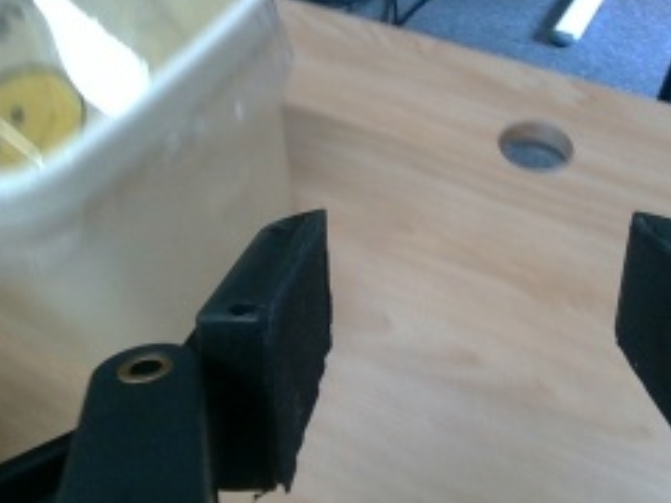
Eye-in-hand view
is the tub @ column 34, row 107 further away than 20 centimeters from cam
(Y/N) Y
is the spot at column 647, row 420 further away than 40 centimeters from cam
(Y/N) N
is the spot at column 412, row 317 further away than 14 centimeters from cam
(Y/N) Y
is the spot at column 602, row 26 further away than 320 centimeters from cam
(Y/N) N
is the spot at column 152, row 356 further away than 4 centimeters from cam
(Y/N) Y
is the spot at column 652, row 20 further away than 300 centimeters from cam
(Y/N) N
